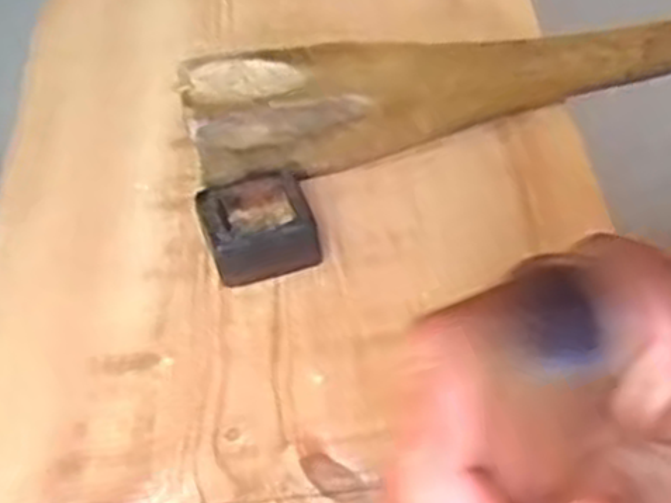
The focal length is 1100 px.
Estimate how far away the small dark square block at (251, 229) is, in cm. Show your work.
Edge pixels: (205, 239), (312, 213)
Real span ~ 5.0 cm
Apparent span = sqrt((312 - 205)**2 + (239 - 213)**2) = 110 px
Distance from the camera = focal length * real span / apparent span = 1100 * 5.0 / 110 = 50.0 cm
